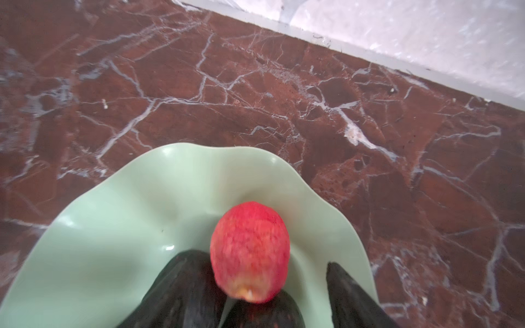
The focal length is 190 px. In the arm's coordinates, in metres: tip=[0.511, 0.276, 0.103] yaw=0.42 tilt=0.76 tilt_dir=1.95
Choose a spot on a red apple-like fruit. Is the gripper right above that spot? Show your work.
Red apple-like fruit: pixel (250, 238)
Spot straight below the gripper: (252, 263)
Offset right in the image ≈ -0.001 m
Offset up in the image ≈ 0.013 m
Image right, in the arm's axes = (cos(yaw), sin(yaw)) = (cos(0.42), sin(0.42)) = (0.913, 0.408)
Image up, in the arm's axes = (-sin(yaw), cos(yaw)) = (-0.408, 0.913)
Move = offset right × image right + offset up × image up = -0.001 × (0.913, 0.408) + 0.013 × (-0.408, 0.913) = (-0.006, 0.011) m
Target = tip + move = (0.511, 0.276) + (-0.006, 0.011) = (0.505, 0.287) m
Distance to move = √((-0.006)² + 0.011²) = 0.013 m
Lined up (within 0.02 m)? 0.013 < 0.02, so yes
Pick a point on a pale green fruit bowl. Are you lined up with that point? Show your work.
Pale green fruit bowl: pixel (150, 214)
Spot straight below the gripper: (252, 263)
Offset right in the image ≈ -0.079 m
Offset up in the image ≈ 0.029 m
Image right, in the arm's axes = (cos(yaw), sin(yaw)) = (cos(0.42), sin(0.42)) = (0.913, 0.408)
Image up, in the arm's axes = (-sin(yaw), cos(yaw)) = (-0.408, 0.913)
Move = offset right × image right + offset up × image up = -0.079 × (0.913, 0.408) + 0.029 × (-0.408, 0.913) = (-0.084, -0.006) m
Target = tip + move = (0.511, 0.276) + (-0.084, -0.006) = (0.427, 0.270) m
Distance to move = √((-0.084)² + (-0.006)²) = 0.084 m
Lined up (within 0.02 m)? 0.084 ≥ 0.02, so no
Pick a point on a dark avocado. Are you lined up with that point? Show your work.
Dark avocado: pixel (183, 301)
Spot straight below the gripper: (252, 263)
Offset right in the image ≈ -0.032 m
Offset up in the image ≈ -0.011 m
Image right, in the arm's axes = (cos(yaw), sin(yaw)) = (cos(0.42), sin(0.42)) = (0.913, 0.408)
Image up, in the arm's axes = (-sin(yaw), cos(yaw)) = (-0.408, 0.913)
Move = offset right × image right + offset up × image up = -0.032 × (0.913, 0.408) + (-0.011) × (-0.408, 0.913) = (-0.025, -0.023) m
Target = tip + move = (0.511, 0.276) + (-0.025, -0.023) = (0.486, 0.253) m
Distance to move = √((-0.025)² + (-0.023)²) = 0.034 m
Lined up (within 0.02 m)? 0.034 ≥ 0.02, so no
